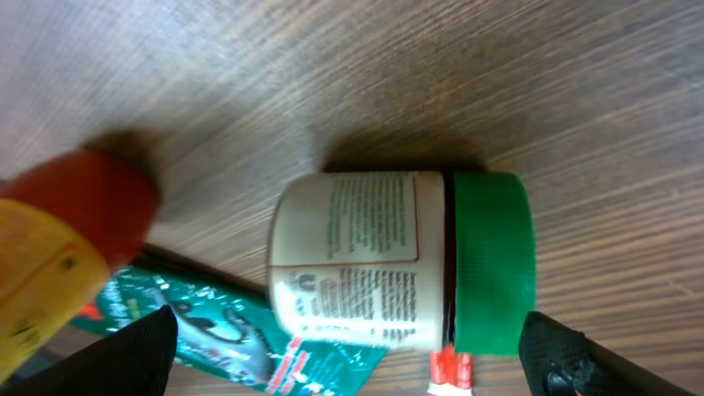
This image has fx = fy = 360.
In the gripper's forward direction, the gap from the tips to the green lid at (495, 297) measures 1.9 cm.
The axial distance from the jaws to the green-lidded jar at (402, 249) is 2.7 cm.
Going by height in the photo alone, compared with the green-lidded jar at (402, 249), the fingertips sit lower.
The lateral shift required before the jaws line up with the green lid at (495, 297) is 4.7 cm right.
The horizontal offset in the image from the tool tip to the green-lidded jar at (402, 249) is 1.7 cm right.
